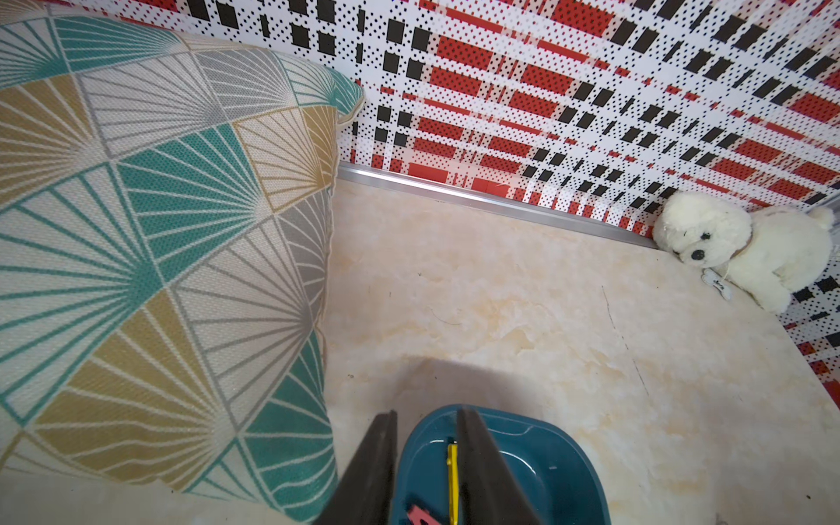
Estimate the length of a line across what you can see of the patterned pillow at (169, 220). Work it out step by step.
Actual size: about 29.3 cm
Endpoints: (152, 481), (182, 34)
Size in the image = sqrt((182 - 152)^2 + (481 - 34)^2) = 448 px
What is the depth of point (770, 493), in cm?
34.0
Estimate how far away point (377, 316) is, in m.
0.336
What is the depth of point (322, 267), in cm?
23.2
